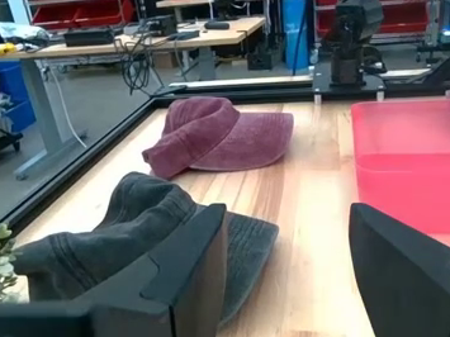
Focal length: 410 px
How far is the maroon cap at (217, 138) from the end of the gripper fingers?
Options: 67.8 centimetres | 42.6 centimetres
42.6 centimetres
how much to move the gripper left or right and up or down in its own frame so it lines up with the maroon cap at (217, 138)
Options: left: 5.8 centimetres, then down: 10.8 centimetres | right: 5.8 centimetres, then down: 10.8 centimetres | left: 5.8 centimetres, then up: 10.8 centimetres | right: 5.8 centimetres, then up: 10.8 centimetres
left: 5.8 centimetres, then down: 10.8 centimetres
